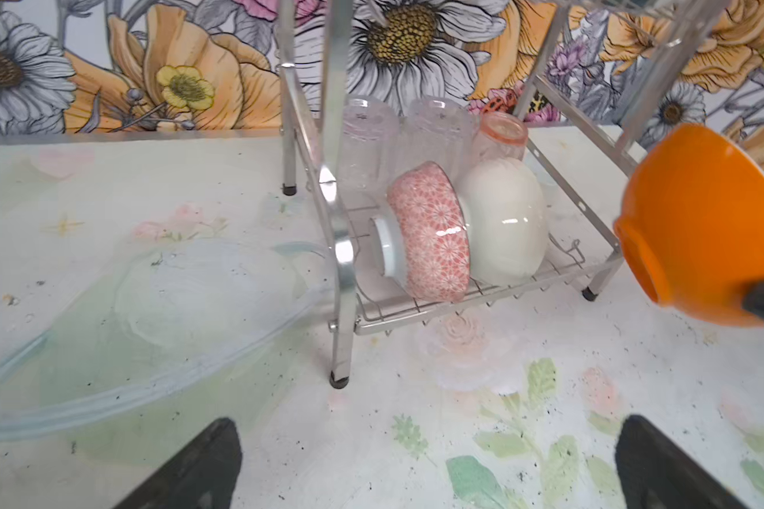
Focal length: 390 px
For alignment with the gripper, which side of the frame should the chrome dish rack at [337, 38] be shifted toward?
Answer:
right
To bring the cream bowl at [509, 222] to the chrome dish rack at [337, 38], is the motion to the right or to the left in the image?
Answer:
left
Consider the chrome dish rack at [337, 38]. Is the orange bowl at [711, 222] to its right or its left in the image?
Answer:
right
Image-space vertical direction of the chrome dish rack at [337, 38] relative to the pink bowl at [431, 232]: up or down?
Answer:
up
